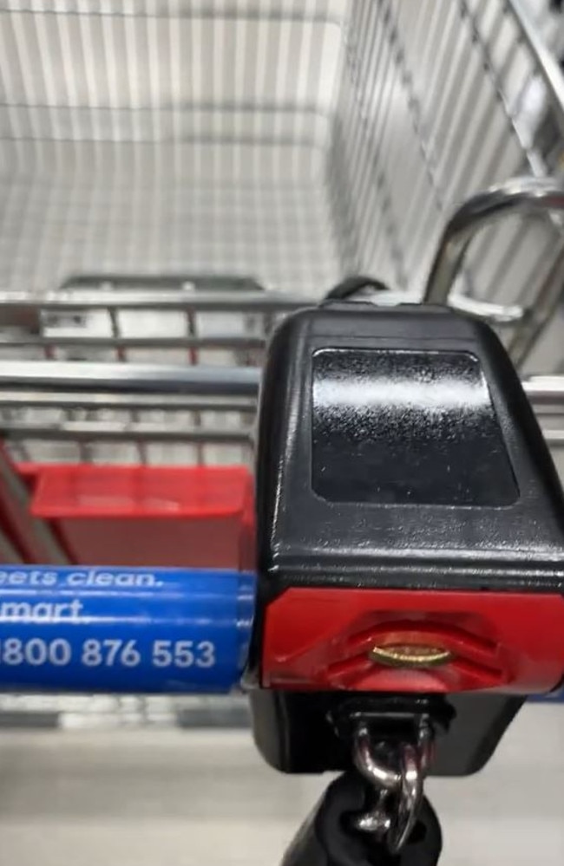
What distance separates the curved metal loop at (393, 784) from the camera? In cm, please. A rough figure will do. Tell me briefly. Close to 36 cm.
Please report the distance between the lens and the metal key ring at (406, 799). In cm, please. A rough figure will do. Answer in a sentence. I'd estimate 36 cm.
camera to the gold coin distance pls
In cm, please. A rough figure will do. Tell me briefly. Depth: 36 cm.
